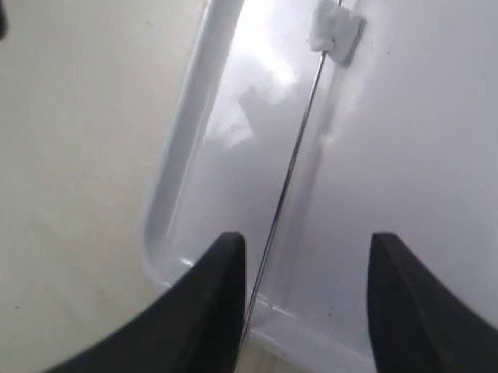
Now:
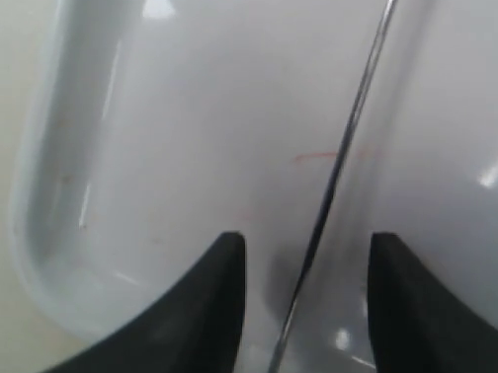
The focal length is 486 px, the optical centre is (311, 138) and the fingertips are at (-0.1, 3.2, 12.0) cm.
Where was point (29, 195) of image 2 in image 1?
[148, 209]
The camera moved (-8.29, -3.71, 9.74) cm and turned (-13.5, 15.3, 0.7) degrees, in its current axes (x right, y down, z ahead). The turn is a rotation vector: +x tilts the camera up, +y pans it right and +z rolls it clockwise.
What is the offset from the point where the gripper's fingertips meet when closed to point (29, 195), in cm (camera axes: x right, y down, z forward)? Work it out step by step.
Same point in image 1: (148, 209)
Lens distortion: small
With the camera's turn undone = (148, 209) rotated by (13.5, -15.3, -0.7) degrees = (-13, 98)
Shift in y = 98 - 195 = -97 px
Pixels from centre = 98 - 138 = -40 px
Depth = (focal length * move down - pixels from centre * move ahead) / shift = (486 * (-3.71) - (-40) * 9.74) / (-97) = (-1803.06 - (-389.6)) / (-97) = -1413.46 / (-97) = 14.6 cm
Right of the camera = (x - centre x) * depth / focal length = (29 - 311) * 14.6 / 486 = -8.5 cm
Down from the camera = (y - centre y) * depth / focal length = (195 - 138) * 14.6 / 486 = 1.7 cm
Offset = (right, down, depth) - fingertips = (-8.5, 1.7, 14.6) - (-0.1, 3.2, 12.0) = (-8.4, -1.5, 2.6) cm
Between the fingers? no
